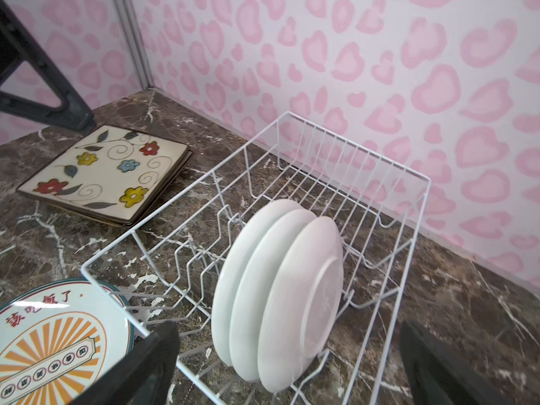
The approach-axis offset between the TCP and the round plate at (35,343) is 11.8 centimeters.
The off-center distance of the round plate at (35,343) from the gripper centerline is 32.2 centimeters to the left.
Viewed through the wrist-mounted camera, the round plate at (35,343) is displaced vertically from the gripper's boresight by 18.9 centimeters down.
